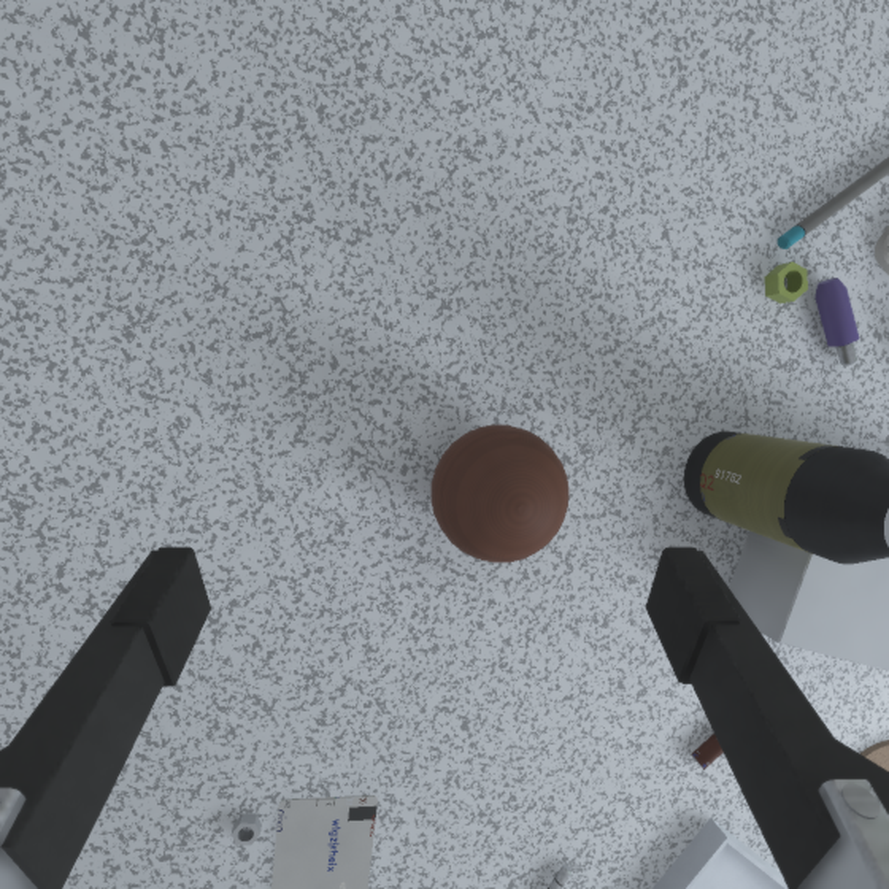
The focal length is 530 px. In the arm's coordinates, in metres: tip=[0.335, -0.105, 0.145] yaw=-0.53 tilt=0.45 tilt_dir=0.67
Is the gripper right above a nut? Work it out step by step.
Nut: at (246, 835)
Where the gripper would land: (381, 471)
Gap right in the image: about -0.073 m
Gap up in the image: about -0.197 m
Image right, in the arm's axes = (cos(yaw), sin(yaw)) = (cos(-0.53), sin(-0.53)) = (0.863, -0.506)
Image up, in the arm's axes = (-sin(yaw), cos(yaw)) = (0.506, 0.863)
Move = gap right * image right + gap up * image up = -0.073 * (0.863, -0.506) + (-0.197) * (0.506, 0.863) = (-0.163, -0.133) m
Target = tip + move = (0.335, -0.105) + (-0.163, -0.133) = (0.172, -0.238) m
Distance to move = sqrt((-0.163)^2 + (-0.133)^2) = 0.210 m
Lined up (within 0.02 m)? 0.210 >= 0.02, so no
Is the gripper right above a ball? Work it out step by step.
Ball: at (499, 494)
Where the gripper would land: (381, 471)
Gap right in the image: about 0.045 m
Gap up in the image: about 0.000 m
Image right, in the arm's axes = (cos(yaw), sin(yaw)) = (cos(-0.53), sin(-0.53)) = (0.863, -0.506)
Image up, in the arm's axes = (-sin(yaw), cos(yaw)) = (0.506, 0.863)
Move = gap right * image right + gap up * image up = 0.045 * (0.863, -0.506) + 0.000 * (0.506, 0.863) = (0.039, -0.023) m
Target = tip + move = (0.335, -0.105) + (0.039, -0.023) = (0.374, -0.128) m
Distance to move = sqrt(0.039^2 + (-0.023)^2) = 0.045 m
Lined up (within 0.02 m)? 0.045 >= 0.02, so no
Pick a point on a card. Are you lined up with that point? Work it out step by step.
Card: at (324, 843)
Where the gripper would land: (381, 471)
Gap right in the image: about -0.034 m
Gap up in the image: about -0.211 m
Image right, in the arm's axes = (cos(yaw), sin(yaw)) = (cos(-0.53), sin(-0.53)) = (0.863, -0.506)
Image up, in the arm's axes = (-sin(yaw), cos(yaw)) = (0.506, 0.863)
Move = gap right * image right + gap up * image up = -0.034 * (0.863, -0.506) + (-0.211) * (0.506, 0.863) = (-0.136, -0.165) m
Target = tip + move = (0.335, -0.105) + (-0.136, -0.165) = (0.199, -0.270) m
Distance to move = sqrt((-0.136)^2 + (-0.165)^2) = 0.214 m
Lined up (within 0.02 m)? 0.214 >= 0.02, so no
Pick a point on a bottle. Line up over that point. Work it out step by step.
Bottle: at (796, 492)
Where the gripper would land: (381, 471)
Gap right in the image: about 0.179 m
Gap up in the image: about -0.002 m
Image right, in the arm's axes = (cos(yaw), sin(yaw)) = (cos(-0.53), sin(-0.53)) = (0.863, -0.506)
Image up, in the arm's axes = (-sin(yaw), cos(yaw)) = (0.506, 0.863)
Move = gap right * image right + gap up * image up = 0.179 * (0.863, -0.506) + (-0.002) * (0.506, 0.863) = (0.153, -0.092) m
Target = tip + move = (0.335, -0.105) + (0.153, -0.092) = (0.488, -0.197) m
Distance to move = sqrt(0.153^2 + (-0.092)^2) = 0.179 m
Lined up already (within 0.02 m)? 0.179 >= 0.02, so no
